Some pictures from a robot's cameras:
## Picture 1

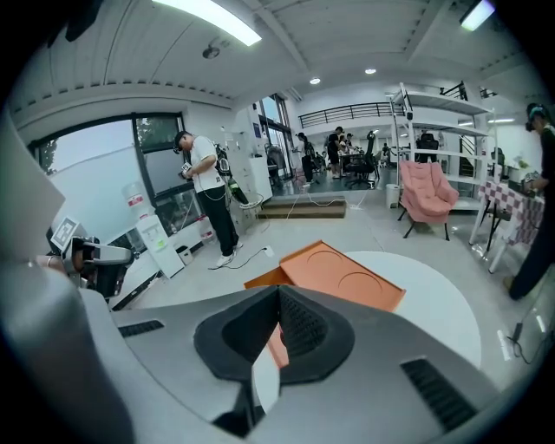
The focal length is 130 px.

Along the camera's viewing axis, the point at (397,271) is twenty-eight centimetres out.
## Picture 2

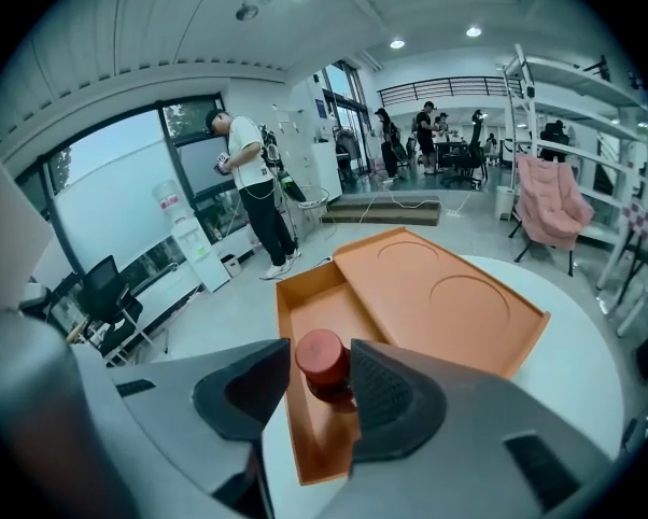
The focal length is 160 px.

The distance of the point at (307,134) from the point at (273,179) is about one hundred fifty-nine centimetres.
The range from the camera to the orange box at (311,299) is twenty-eight centimetres.
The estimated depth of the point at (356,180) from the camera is four hundred seven centimetres.
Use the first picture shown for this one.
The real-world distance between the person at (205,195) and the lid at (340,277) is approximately one hundred sixty-one centimetres.
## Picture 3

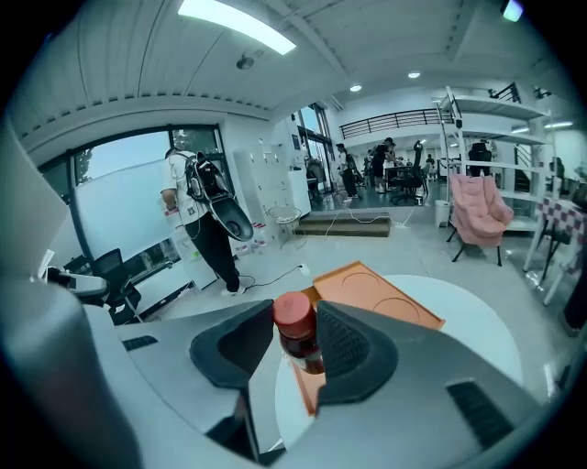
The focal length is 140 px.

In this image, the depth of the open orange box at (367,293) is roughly twenty-five centimetres.
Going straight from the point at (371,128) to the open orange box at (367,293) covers eight hundred twenty-six centimetres.
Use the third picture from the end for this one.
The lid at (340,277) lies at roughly twenty-four centimetres from the camera.
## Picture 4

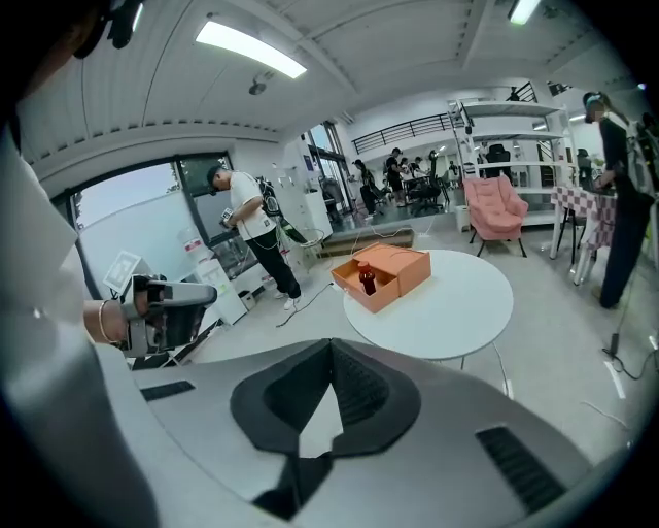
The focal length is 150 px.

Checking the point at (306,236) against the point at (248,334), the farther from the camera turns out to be the point at (306,236).
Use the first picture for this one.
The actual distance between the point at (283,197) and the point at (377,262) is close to two hundred ninety-nine centimetres.
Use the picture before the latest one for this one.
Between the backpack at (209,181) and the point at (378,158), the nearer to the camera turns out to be the backpack at (209,181).
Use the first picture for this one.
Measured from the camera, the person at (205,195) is one hundred forty-three centimetres away.
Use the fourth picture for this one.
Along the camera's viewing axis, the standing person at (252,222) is one hundred forty-four centimetres out.
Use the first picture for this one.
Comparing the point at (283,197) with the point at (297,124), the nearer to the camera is the point at (283,197).
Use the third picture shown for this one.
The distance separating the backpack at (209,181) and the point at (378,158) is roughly four hundred fifty-four centimetres.
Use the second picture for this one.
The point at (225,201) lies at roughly two hundred eighteen centimetres from the camera.
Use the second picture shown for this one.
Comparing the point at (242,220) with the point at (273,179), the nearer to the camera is the point at (273,179).
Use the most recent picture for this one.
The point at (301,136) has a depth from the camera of three hundred eighty-five centimetres.
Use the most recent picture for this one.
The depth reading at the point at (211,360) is one hundred twenty-seven centimetres.
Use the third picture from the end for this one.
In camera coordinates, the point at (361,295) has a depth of eighteen centimetres.
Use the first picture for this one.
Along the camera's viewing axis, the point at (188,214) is two hundred twenty-six centimetres out.
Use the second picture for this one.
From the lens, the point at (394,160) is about three hundred twenty-eight centimetres away.
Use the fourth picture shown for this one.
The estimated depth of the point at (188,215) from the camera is one hundred eighty-four centimetres.
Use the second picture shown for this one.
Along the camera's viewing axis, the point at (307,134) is two hundred thirty centimetres out.
